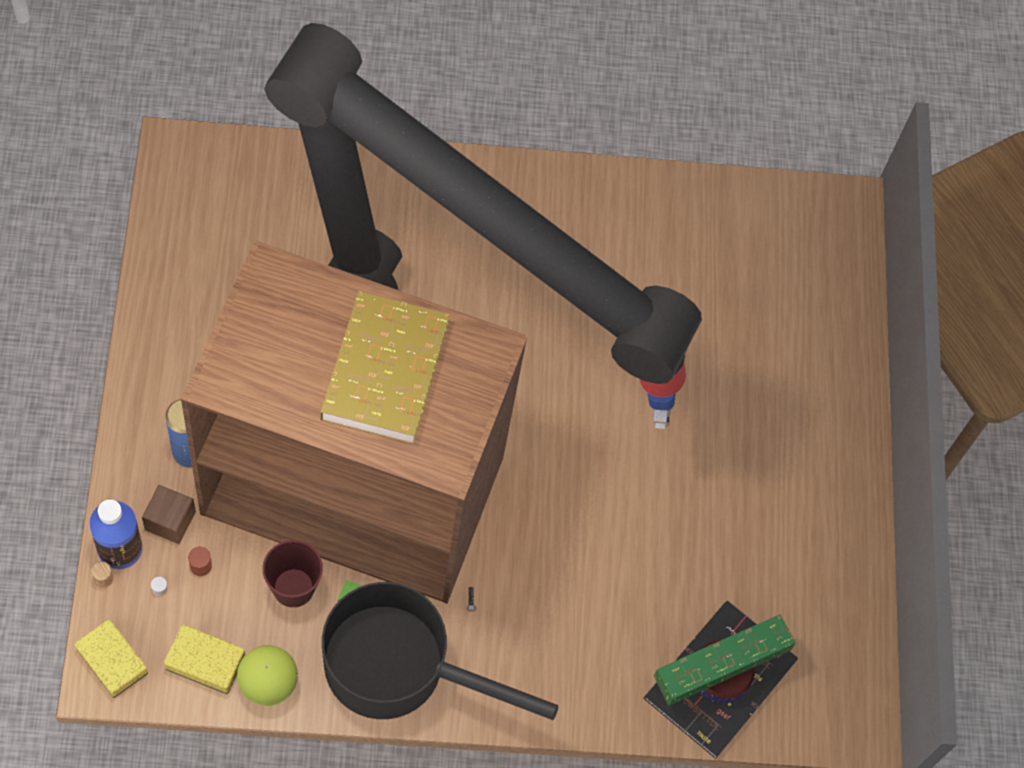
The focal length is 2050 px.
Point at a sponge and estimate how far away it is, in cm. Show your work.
Location: (204, 659)
Endpoints: (172, 646), (236, 671)
Size in the image = √((236 - 172)² + (671 - 646)²) = 69 px
Actual size ≈ 9.5 cm
Depth = focal length × actual size / size in the image = 2050 × 9.5 / 69 = 282.2 cm
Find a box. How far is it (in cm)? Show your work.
Location: (724, 659)
Endpoints: (660, 688), (788, 631)
Size in the image = √((788 - 660)² + (688 - 631)²) = 140 px
Actual size ≈ 19.9 cm
Depth = focal length × actual size / size in the image = 2050 × 19.9 / 140 = 291.4 cm
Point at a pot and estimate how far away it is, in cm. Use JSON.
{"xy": [398, 655], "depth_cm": 285.6}
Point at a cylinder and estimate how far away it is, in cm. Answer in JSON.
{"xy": [102, 574], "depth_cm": 283.9}
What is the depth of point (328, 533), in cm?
291.9
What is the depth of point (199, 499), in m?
2.87
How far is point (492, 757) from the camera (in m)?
3.54
